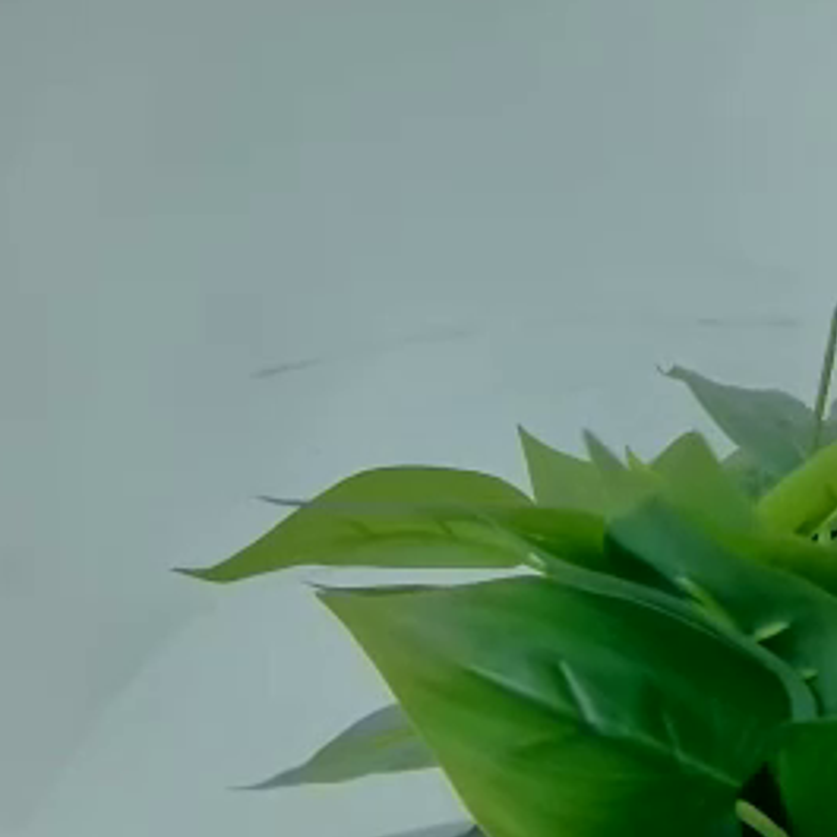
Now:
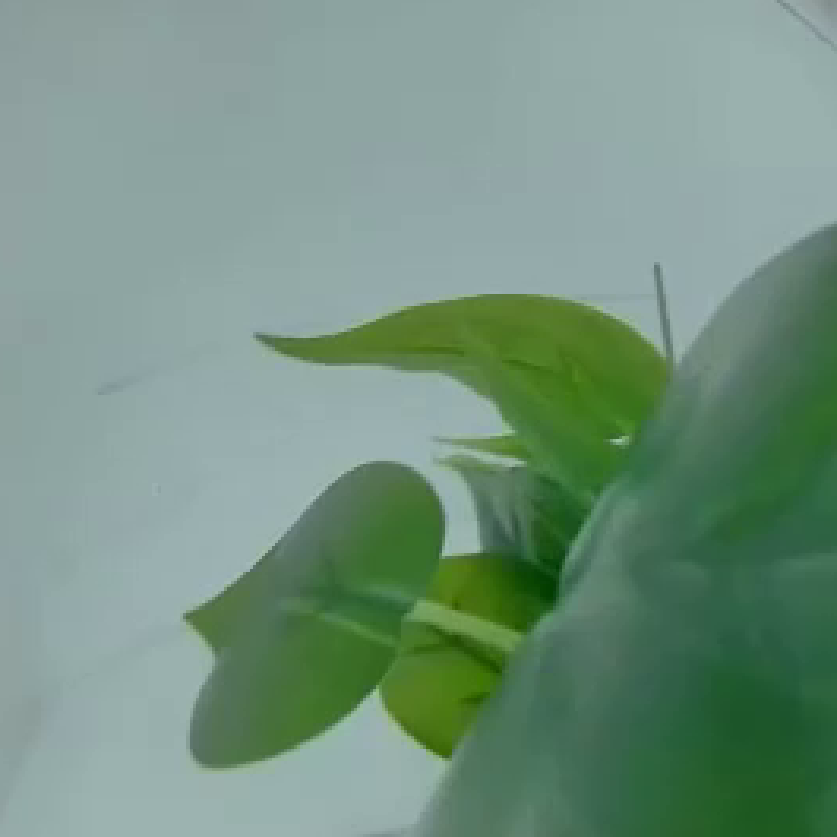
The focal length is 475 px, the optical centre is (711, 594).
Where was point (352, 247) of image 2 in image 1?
[493, 268]
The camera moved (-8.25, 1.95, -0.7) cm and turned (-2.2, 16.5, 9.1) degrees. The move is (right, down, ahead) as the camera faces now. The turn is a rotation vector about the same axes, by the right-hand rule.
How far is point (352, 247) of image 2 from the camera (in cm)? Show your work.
In image 1: (493, 268)
Lens distortion: too large to triangulate
Depth by eye ≈ 47.8 cm
